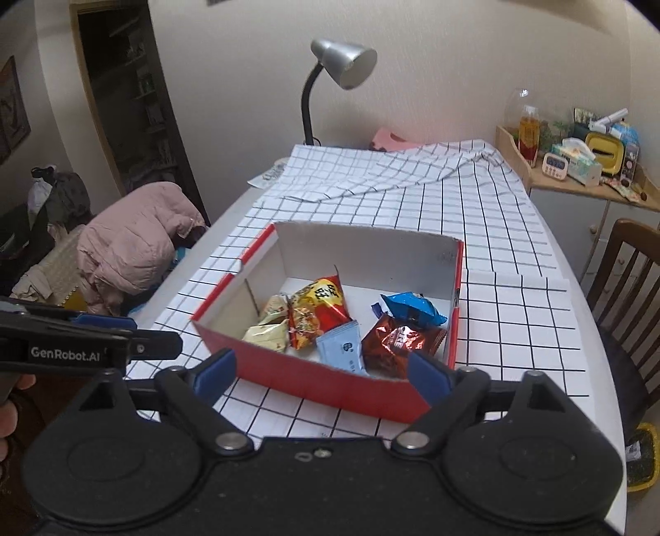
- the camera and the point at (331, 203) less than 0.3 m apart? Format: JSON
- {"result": false}
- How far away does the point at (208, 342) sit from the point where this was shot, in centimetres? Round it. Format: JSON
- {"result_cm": 34}
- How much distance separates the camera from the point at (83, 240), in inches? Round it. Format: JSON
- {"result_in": 35}
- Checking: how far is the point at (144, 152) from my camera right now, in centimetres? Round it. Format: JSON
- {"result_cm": 297}
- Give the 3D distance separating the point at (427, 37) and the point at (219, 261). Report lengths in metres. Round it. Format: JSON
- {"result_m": 0.93}
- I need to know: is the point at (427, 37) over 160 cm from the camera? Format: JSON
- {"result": false}
